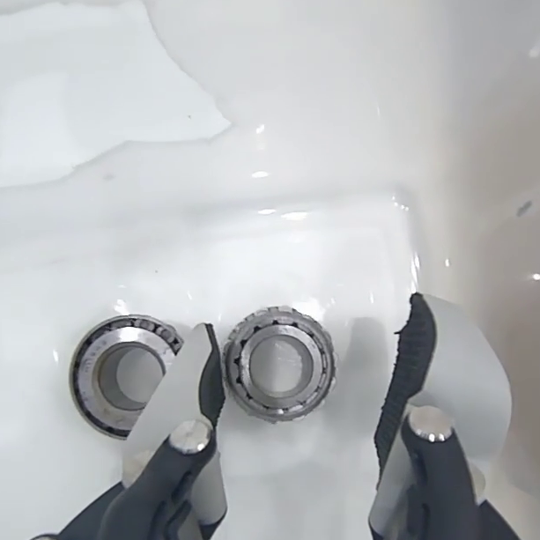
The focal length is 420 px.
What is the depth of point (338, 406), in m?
0.145
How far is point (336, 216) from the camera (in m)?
0.145
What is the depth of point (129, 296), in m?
0.143
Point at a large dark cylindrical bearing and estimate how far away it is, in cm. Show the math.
Position in the image: (113, 375)
Edge pixels: (86, 418), (148, 316)
Span in pixels = √((148 − 86)² + (418 − 316)²) = 119 px
Actual span ≈ 3.6 cm
Distance from the camera = focal length × actual span ÷ span in pixels = 420 × 3.6 ÷ 119 = 12.7 cm
